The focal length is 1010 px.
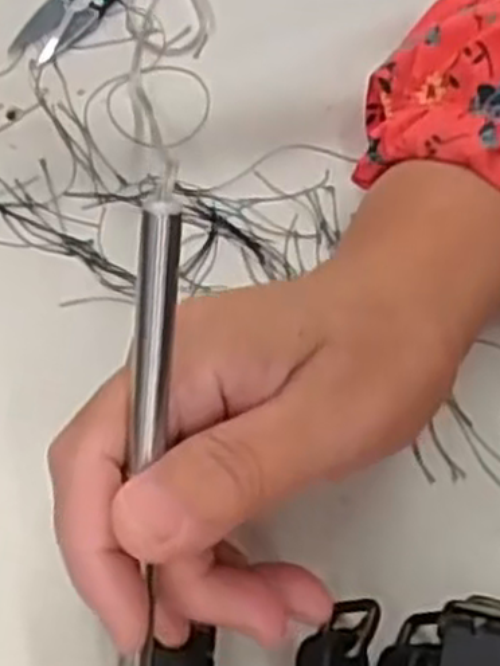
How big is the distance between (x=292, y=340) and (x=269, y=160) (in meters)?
0.14

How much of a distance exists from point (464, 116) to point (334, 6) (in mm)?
121

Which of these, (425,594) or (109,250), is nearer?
(425,594)

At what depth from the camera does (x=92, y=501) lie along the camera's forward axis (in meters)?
0.23

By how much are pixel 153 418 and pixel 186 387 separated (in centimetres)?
1.3

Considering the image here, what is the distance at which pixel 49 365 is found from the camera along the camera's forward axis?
1.087ft

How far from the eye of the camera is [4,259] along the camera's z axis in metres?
0.34

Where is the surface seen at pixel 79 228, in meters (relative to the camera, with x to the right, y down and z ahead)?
(-0.060, -0.037, 0.351)

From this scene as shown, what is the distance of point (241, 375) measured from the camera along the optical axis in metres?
0.24

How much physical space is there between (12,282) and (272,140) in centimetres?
10.8

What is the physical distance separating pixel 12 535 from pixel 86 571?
0.08 metres

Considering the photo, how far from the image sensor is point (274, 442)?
23.4 cm

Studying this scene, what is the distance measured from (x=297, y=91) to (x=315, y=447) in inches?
7.16

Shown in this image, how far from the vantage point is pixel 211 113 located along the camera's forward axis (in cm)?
36.5

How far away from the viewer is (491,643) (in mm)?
264

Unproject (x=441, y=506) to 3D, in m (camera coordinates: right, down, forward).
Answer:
(0.057, 0.052, 0.319)

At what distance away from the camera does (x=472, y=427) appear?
330 mm

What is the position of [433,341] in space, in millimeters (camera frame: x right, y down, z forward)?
(46, 2, 266)

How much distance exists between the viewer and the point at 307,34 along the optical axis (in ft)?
1.28
